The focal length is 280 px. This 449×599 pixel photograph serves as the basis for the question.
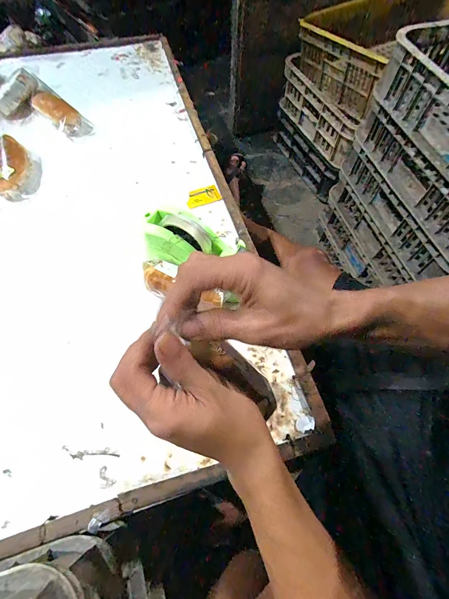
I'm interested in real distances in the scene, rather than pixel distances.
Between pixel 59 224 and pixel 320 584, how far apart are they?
0.67 meters

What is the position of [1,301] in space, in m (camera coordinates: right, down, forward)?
(-0.396, 0.004, 0.503)

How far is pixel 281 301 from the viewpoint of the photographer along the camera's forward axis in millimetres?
191

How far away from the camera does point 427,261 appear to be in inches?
21.40

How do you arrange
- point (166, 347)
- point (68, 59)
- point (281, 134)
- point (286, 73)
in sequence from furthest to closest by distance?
point (281, 134), point (286, 73), point (68, 59), point (166, 347)

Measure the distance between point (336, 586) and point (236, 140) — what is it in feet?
4.22

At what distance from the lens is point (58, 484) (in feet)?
1.21

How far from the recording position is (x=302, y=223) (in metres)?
0.95

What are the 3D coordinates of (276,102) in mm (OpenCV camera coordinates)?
(187, -710, 1024)

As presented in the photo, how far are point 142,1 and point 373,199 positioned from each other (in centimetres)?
140.4

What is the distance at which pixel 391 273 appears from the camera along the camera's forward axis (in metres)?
0.66

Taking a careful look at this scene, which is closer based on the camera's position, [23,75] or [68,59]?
[23,75]

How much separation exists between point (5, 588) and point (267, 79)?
1279mm

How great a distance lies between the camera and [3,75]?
79.3 centimetres

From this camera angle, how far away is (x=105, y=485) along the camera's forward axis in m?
0.37

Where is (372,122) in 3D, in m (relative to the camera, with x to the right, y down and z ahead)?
(0.302, -0.361, 0.580)

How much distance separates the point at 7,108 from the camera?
69.5cm

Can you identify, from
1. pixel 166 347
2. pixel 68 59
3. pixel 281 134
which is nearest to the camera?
pixel 166 347

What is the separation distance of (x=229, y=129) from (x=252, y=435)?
1.24 metres

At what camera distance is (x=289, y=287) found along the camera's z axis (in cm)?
19.9

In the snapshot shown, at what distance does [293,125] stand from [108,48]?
25.20 inches

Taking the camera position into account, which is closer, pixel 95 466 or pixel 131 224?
pixel 95 466

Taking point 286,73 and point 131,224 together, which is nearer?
point 131,224
